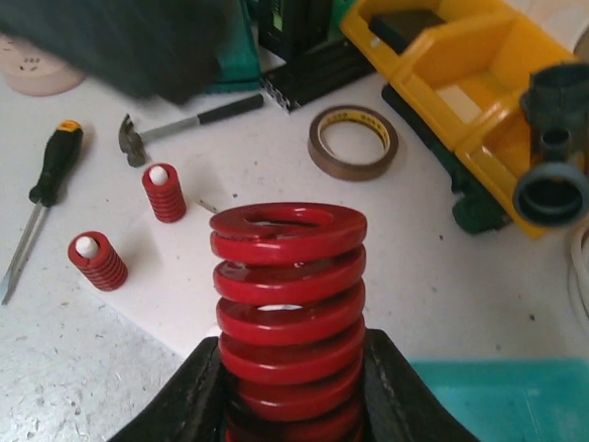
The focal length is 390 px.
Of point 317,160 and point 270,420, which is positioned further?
point 317,160

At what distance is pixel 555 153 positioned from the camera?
0.34m

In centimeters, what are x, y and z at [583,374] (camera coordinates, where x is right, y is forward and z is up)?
(19.6, 26.9, -10.4)

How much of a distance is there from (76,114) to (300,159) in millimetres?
261

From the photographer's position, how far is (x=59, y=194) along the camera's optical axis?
0.38 metres

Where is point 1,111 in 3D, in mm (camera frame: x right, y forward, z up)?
(-332, 429, 124)

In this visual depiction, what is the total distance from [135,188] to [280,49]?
26.2 cm

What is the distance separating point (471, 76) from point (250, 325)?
1.805 feet

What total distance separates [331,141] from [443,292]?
200mm

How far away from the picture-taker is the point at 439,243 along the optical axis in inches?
15.42

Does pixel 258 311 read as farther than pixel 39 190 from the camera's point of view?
No

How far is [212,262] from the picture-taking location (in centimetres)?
35.7

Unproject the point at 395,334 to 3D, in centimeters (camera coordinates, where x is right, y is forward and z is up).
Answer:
(8.8, 34.1, -9.8)

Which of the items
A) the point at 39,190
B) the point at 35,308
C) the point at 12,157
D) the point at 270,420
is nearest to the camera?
the point at 270,420

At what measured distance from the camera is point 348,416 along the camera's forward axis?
7.9cm

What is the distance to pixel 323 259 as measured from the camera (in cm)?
7.7

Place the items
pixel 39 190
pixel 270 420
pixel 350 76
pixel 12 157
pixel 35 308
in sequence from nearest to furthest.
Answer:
pixel 270 420
pixel 35 308
pixel 39 190
pixel 12 157
pixel 350 76

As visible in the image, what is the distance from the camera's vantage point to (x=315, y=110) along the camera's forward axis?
0.47 meters

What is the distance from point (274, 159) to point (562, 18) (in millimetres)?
360

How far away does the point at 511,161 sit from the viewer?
443mm

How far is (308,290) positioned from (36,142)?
449 millimetres

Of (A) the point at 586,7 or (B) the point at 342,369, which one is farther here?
(A) the point at 586,7

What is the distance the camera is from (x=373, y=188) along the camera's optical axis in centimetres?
41.9
